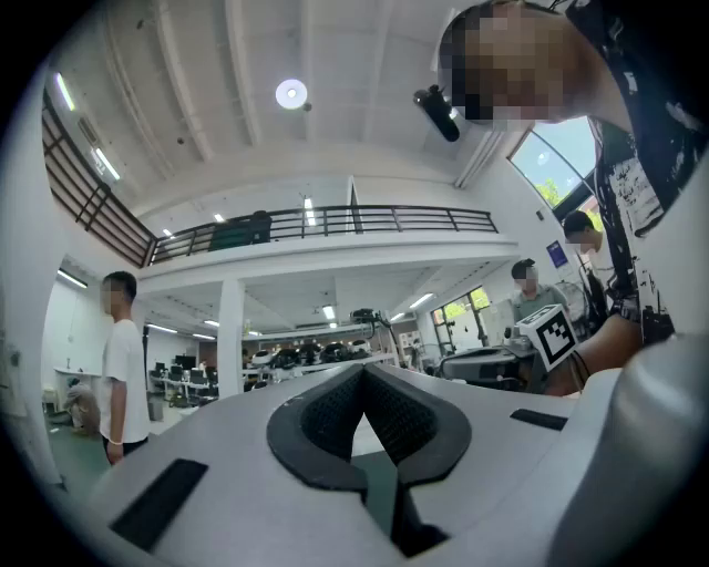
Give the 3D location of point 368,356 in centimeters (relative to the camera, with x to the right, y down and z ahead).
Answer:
(12.7, 96.1, 209.9)

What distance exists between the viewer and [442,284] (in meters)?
5.034

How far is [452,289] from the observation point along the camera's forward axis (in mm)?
5828

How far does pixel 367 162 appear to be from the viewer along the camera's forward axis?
150.13 inches

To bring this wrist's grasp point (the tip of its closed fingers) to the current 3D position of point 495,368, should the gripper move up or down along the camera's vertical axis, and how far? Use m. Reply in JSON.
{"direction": "down", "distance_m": 0.060}

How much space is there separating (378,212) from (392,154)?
2459 mm

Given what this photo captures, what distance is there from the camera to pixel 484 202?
3824mm

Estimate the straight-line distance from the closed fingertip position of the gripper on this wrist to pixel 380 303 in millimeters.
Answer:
5252

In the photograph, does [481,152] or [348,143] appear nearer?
[481,152]

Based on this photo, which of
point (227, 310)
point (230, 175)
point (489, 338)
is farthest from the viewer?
point (489, 338)

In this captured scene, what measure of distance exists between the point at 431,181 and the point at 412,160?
84.6 cm

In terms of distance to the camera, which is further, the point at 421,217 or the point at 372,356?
the point at 421,217

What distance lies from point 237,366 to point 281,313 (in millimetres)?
3229

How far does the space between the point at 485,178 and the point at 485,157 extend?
62.3cm

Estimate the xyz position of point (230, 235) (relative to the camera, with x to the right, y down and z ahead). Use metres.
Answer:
(-2.396, -0.902, 2.640)

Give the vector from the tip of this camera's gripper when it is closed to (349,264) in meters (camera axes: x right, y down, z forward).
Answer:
(-0.142, -0.333, 2.317)

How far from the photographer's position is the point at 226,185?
3123mm

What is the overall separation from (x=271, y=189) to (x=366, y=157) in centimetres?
337.7

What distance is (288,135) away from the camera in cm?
364.6

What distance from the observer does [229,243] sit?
2.568 m

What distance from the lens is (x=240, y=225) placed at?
8.978 ft

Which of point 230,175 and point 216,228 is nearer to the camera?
point 216,228

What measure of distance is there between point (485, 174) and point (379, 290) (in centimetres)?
443.3

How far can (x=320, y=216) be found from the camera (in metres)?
3.047

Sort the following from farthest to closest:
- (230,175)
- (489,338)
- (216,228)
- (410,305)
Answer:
(410,305) → (489,338) → (230,175) → (216,228)

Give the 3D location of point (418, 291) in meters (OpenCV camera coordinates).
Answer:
(1.706, 0.247, 4.646)

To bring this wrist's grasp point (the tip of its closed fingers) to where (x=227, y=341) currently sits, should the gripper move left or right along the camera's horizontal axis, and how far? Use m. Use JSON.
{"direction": "left", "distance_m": 1.733}
